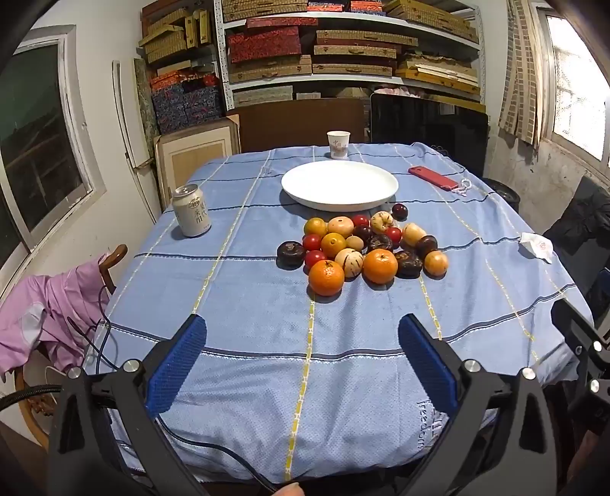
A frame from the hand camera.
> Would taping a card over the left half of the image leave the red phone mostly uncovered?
Yes
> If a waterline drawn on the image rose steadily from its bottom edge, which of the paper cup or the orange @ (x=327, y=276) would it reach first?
The orange
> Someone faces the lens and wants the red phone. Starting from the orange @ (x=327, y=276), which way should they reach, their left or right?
Left
